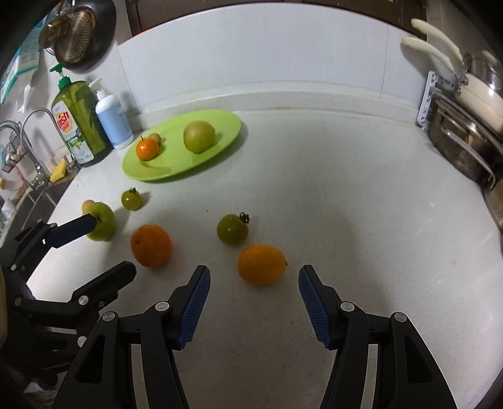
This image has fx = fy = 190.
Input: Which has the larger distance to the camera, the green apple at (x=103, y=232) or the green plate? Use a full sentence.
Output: Of the green apple at (x=103, y=232) and the green plate, the one with the larger depth is the green plate.
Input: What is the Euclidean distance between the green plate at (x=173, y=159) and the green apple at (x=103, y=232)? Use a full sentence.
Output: The distance from the green plate at (x=173, y=159) to the green apple at (x=103, y=232) is 15.7 cm.
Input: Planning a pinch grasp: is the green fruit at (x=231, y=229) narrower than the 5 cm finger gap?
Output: yes
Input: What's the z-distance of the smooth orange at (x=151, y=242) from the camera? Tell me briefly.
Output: The smooth orange at (x=151, y=242) sits 15.4 cm from the camera.
